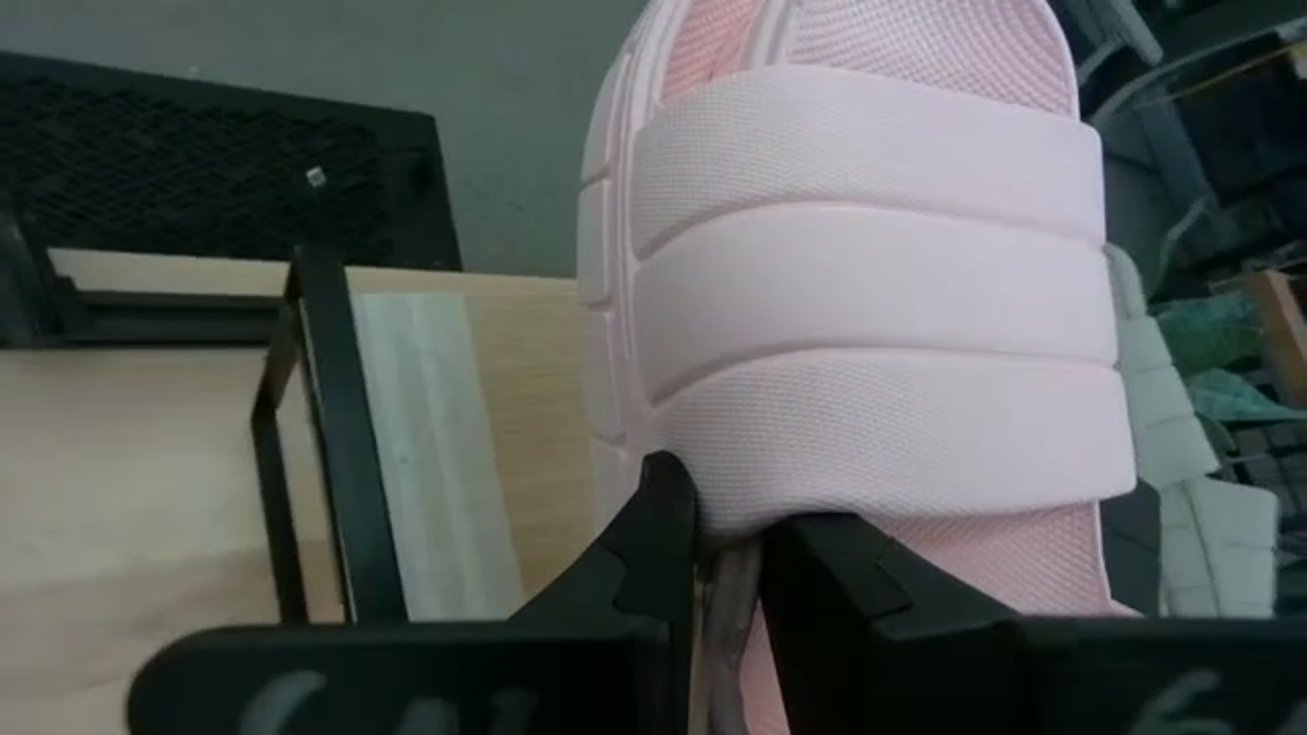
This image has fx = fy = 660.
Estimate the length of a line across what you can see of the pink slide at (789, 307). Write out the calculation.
Real size: about 9.9 cm
Edges: (587, 307), (1111, 307)
Size in the image = 1111 - 587 = 524 px
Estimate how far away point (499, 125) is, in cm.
131.4
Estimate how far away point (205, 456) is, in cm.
29.7
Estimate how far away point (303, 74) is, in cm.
110.7
